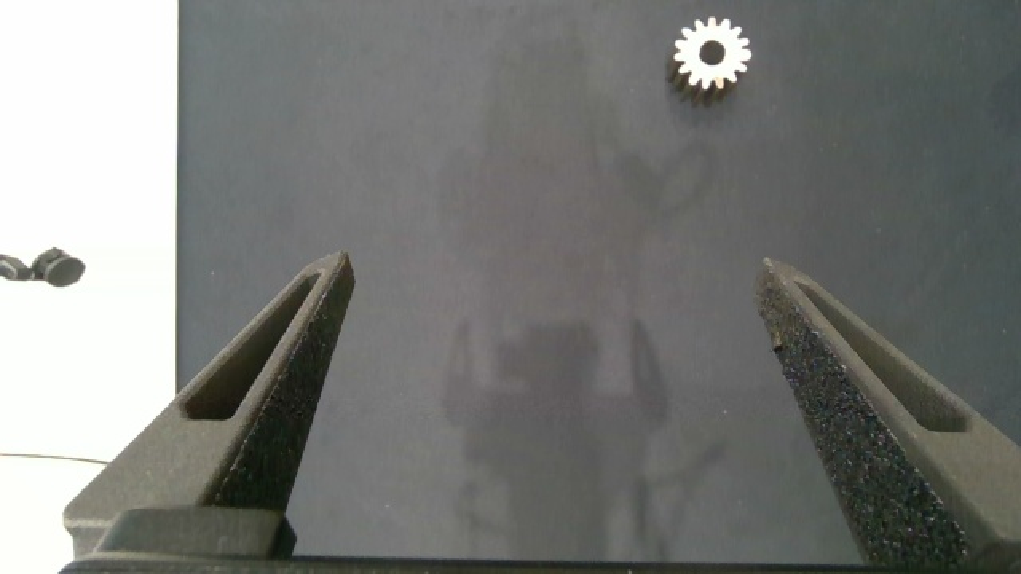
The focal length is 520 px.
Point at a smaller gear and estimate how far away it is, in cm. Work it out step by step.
Position in the image: (710, 56)
Edge pixels: (682, 34), (736, 80)
Size in the image = √((736 − 682)² + (80 − 34)²) = 71 px
True size ≈ 4.0 cm
Distance from the camera = focal length × true size / size in the image = 520 × 4.0 / 71 = 29.3 cm
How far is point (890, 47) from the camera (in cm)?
30.7
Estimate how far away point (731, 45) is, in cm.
29.2
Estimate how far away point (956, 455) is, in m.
0.072
